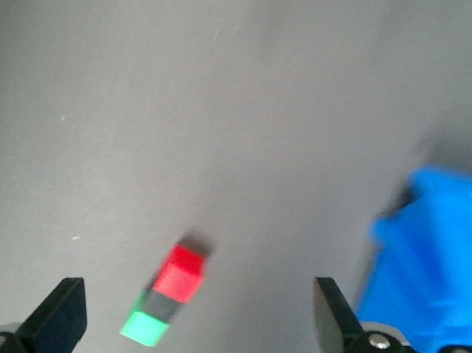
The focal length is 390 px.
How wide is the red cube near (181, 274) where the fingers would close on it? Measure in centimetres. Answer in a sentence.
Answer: The width of the red cube near (181, 274) is 4.0 cm.
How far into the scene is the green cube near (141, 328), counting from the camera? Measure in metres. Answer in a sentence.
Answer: The green cube near (141, 328) sits 0.396 m from the camera.
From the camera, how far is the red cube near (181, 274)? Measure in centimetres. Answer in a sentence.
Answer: The depth of the red cube near (181, 274) is 36.2 cm.
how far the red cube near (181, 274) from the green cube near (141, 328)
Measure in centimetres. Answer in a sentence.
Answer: The Euclidean distance from the red cube near (181, 274) to the green cube near (141, 328) measures 8.7 cm.
